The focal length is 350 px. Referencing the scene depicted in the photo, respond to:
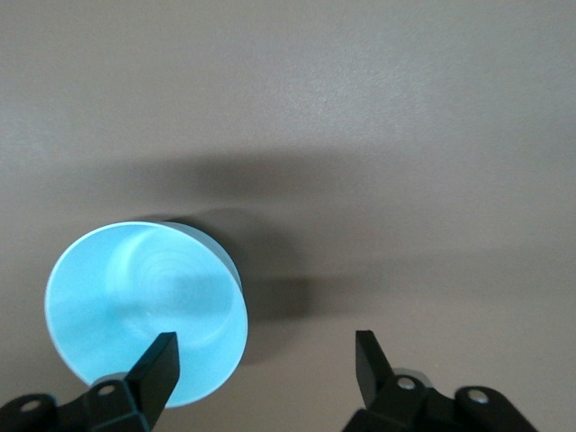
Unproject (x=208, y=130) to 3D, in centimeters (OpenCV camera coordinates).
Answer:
(-5.2, -5.5, 21.9)

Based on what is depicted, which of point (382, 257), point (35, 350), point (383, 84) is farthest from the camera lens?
point (35, 350)

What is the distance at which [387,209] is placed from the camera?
227mm

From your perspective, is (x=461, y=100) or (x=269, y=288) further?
(x=269, y=288)

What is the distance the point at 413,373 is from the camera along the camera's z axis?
256 millimetres

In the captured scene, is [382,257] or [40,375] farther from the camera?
[40,375]

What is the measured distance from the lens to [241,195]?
228 mm

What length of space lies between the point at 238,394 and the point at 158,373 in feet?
0.504

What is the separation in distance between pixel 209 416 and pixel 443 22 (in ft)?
1.034

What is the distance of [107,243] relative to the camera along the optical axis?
220 mm

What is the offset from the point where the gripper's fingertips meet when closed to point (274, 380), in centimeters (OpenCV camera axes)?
(-0.1, 6.2, 9.5)

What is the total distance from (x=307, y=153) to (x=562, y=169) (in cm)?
16.1

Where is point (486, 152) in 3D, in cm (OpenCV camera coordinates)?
(12.3, -4.1, 21.7)

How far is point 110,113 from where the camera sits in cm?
21.9

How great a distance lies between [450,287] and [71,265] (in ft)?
0.800

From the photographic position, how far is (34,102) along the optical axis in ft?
0.716

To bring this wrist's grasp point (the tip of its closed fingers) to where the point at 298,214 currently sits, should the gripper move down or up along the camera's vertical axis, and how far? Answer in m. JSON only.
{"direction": "up", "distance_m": 0.062}

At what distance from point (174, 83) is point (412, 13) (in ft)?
0.484

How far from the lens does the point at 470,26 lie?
0.660 feet

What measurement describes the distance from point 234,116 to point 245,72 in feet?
0.088

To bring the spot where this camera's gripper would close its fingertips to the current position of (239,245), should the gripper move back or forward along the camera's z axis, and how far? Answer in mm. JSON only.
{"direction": "forward", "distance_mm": 74}

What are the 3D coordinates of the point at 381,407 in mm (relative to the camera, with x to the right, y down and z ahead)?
(25, 52, 95)

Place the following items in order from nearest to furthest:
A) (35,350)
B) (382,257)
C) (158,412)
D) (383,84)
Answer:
(158,412) → (383,84) → (382,257) → (35,350)

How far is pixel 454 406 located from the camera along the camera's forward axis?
0.334 feet

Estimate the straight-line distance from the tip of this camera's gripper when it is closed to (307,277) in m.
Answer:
0.082

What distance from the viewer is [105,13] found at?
20.5cm
